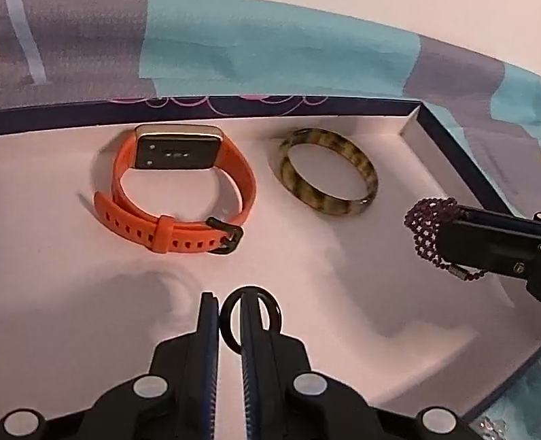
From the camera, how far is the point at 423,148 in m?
0.291

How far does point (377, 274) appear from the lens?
20.9 centimetres

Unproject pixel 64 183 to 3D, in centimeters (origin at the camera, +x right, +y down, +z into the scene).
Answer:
(-9.5, -1.6, 17.5)

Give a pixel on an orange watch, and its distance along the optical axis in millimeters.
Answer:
[178,195], 196 millimeters

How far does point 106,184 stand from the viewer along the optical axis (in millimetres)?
184

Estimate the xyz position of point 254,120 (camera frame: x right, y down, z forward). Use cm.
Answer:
(-0.8, -5.6, 23.0)

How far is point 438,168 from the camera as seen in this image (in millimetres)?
283

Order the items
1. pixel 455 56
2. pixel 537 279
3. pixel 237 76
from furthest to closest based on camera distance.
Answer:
pixel 455 56 > pixel 237 76 > pixel 537 279

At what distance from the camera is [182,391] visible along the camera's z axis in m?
0.082

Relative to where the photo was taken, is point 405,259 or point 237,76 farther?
point 237,76

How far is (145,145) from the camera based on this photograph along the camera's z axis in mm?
184

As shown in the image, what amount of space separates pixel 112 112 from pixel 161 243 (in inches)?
2.74

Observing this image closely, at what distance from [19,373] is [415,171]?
264 millimetres

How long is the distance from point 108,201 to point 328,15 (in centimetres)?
24.4

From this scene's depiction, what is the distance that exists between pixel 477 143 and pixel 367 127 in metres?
0.134

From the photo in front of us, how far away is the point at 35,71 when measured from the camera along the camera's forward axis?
23.4 cm

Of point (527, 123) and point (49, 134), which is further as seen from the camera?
point (527, 123)

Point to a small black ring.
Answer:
[277,319]

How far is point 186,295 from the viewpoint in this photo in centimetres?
16.6

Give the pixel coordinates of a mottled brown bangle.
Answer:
(327,178)
